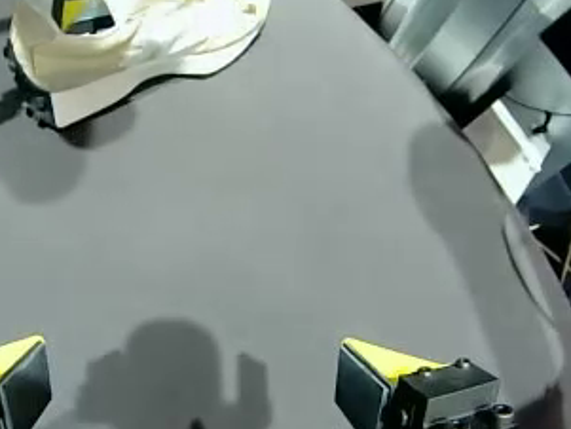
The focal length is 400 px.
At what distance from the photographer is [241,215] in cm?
33.5

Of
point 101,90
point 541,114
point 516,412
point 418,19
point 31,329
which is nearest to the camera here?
point 31,329

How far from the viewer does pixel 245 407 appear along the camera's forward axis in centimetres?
27.4

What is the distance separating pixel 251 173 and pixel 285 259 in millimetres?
82

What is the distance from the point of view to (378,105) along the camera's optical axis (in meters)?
0.45

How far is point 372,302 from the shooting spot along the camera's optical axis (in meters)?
0.34

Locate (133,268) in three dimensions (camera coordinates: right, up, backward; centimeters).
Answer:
(-11.4, -4.2, -28.6)

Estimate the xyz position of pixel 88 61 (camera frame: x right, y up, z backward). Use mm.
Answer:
(-153, 122, -274)

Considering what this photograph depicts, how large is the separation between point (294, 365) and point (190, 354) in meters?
0.08

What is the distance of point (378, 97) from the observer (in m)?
0.45

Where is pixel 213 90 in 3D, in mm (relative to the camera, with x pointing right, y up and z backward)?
(-69, 123, -379)

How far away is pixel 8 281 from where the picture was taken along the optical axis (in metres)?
0.25

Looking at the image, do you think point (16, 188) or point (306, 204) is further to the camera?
point (306, 204)

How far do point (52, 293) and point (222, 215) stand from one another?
15.1 centimetres

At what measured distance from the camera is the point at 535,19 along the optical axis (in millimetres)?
612

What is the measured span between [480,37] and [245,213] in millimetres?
660

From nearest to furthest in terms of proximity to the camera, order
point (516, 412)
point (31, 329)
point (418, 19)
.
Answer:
1. point (31, 329)
2. point (516, 412)
3. point (418, 19)

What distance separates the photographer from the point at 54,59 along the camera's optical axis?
25.4 centimetres

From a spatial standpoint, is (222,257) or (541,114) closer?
(222,257)

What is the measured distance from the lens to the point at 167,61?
13.33 inches

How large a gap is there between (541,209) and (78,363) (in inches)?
74.93

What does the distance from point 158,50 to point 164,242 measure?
166 millimetres

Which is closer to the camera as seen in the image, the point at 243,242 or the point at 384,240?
the point at 243,242
